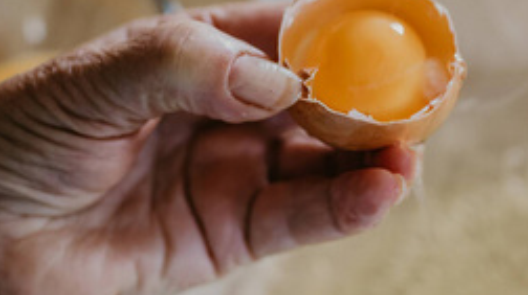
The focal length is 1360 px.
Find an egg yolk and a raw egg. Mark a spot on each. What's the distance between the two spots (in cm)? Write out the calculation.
Egg yolk: at (369, 65), depth ≈ 33.6 cm
Raw egg: at (371, 59), depth ≈ 33.6 cm
Offset across the image ≈ 0.2 cm
Depth offset = 33.6 − 33.6 = 0.0 cm
Total distance = √(offset across the image² + depth offset²) = √(0.2² + 0.0²) = 0.2 cm
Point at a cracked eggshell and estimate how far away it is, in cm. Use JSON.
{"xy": [384, 1], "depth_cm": 35.1}
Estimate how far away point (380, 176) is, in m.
0.356
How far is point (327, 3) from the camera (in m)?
0.348
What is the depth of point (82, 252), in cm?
37.8
